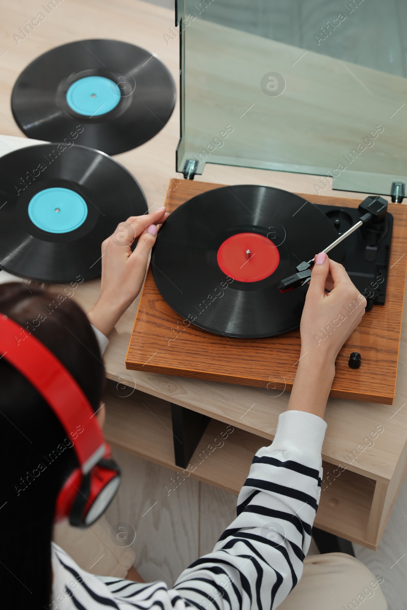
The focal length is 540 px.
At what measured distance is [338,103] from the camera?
116 centimetres

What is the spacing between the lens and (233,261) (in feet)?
3.12

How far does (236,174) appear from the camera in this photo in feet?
3.99

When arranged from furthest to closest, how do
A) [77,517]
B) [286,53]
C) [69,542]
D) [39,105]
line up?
[39,105]
[286,53]
[69,542]
[77,517]

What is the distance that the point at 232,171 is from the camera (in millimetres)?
1224

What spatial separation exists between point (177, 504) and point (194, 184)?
85 centimetres

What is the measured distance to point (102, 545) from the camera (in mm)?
1026

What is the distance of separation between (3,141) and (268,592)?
107 centimetres

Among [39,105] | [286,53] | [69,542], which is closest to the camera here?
[69,542]

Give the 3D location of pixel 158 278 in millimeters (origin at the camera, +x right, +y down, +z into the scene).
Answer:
(-79, -46, 948)

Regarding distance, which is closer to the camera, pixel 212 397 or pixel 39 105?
pixel 212 397

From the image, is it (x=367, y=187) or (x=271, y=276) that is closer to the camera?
(x=271, y=276)

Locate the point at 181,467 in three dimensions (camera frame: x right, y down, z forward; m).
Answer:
(-0.05, 0.36, 1.20)

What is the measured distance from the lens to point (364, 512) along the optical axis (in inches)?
43.6

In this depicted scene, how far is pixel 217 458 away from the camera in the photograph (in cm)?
120

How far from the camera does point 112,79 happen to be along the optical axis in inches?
55.4

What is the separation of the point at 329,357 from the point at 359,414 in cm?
12

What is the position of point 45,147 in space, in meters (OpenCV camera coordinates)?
(-0.35, -0.35, 1.19)

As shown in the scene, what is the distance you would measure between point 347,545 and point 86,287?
2.82 feet

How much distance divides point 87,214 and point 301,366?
54 centimetres

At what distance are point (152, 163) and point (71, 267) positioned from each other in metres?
0.35

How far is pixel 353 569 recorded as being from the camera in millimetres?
1005

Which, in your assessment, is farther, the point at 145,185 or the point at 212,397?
the point at 145,185
